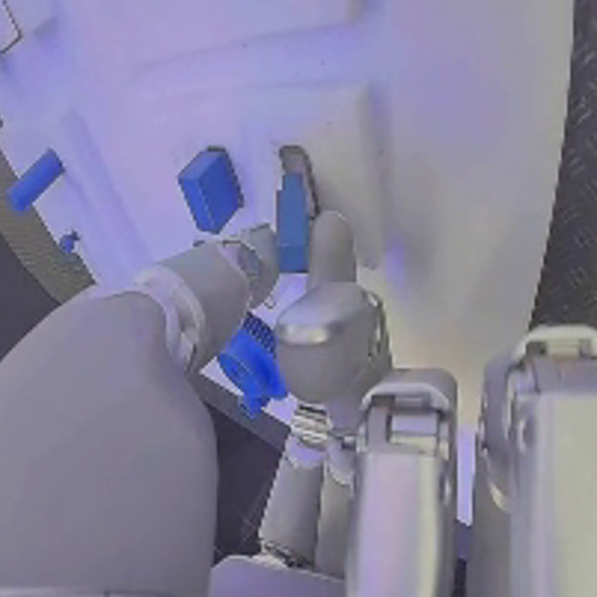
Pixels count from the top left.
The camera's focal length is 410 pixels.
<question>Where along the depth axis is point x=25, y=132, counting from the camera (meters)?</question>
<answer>0.226</answer>
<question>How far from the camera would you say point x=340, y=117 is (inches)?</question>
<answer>4.3</answer>
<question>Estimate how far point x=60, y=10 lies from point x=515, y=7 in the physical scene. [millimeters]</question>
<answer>184</answer>
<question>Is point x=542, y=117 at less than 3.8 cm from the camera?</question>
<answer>No</answer>
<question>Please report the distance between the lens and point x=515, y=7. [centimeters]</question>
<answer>7.3</answer>
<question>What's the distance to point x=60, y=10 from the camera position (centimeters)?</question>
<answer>15.0</answer>
